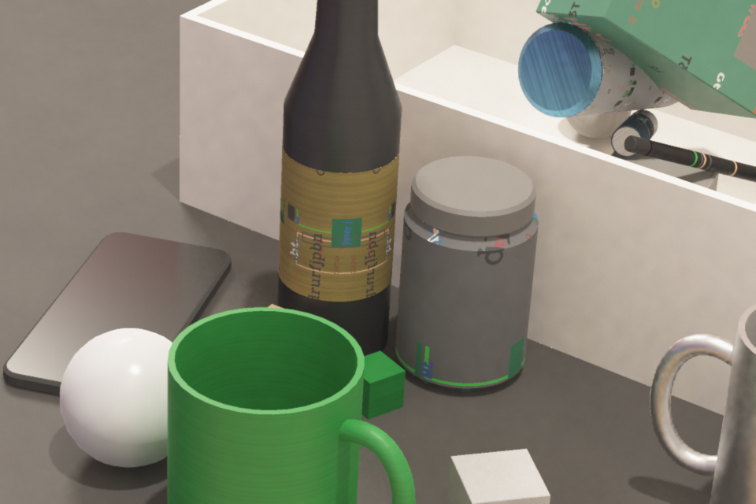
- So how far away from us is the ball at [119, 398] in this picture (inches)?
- 38.5 in
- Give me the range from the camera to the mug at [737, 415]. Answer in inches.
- 37.4 in
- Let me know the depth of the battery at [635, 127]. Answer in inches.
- 47.0 in
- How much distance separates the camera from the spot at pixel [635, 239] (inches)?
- 42.2 in
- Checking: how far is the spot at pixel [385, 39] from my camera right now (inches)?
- 54.4 in
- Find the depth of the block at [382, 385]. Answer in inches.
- 41.7 in
